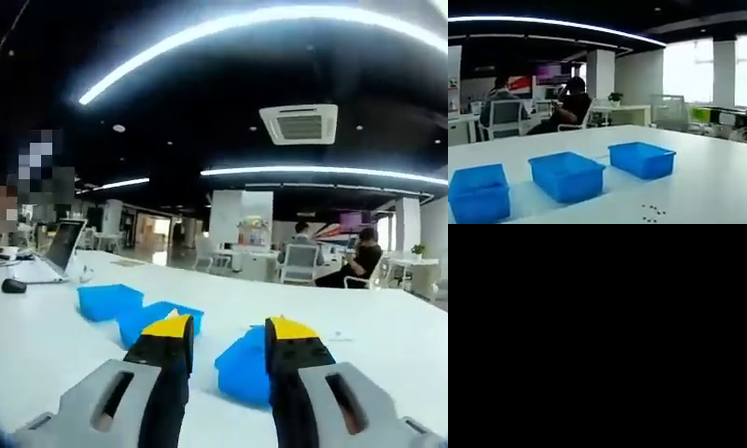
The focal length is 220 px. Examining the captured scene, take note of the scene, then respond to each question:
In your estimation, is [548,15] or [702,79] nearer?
[548,15]

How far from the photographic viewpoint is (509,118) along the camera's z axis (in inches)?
104.81

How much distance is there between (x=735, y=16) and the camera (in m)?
3.235

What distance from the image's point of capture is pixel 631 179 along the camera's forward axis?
49.8 centimetres

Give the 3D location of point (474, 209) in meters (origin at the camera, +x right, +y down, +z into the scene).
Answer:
(-0.213, 0.149, 0.298)

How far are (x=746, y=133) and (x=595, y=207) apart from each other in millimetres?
321

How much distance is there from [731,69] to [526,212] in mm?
5024

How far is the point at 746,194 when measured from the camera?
1.162 feet

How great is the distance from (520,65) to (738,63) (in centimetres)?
501.5

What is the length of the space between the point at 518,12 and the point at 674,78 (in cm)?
373.2

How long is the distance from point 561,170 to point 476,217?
27.1 cm

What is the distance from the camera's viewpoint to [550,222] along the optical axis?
31.5cm

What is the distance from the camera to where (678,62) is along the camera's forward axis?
4913 millimetres

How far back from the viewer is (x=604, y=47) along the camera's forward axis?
5.413m

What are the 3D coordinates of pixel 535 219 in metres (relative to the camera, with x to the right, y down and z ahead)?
(-0.109, 0.173, 0.324)

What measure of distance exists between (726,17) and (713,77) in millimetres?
1485

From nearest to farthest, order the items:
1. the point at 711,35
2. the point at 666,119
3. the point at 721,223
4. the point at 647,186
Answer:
the point at 721,223 < the point at 647,186 < the point at 666,119 < the point at 711,35

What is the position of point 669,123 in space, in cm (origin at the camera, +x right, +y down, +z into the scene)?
(80.1, 12.6, 234.7)

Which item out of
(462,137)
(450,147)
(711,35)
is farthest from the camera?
(711,35)

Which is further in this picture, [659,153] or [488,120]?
[488,120]

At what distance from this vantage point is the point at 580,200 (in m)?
0.394

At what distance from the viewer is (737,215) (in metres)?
0.284

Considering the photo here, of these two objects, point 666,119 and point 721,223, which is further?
point 666,119
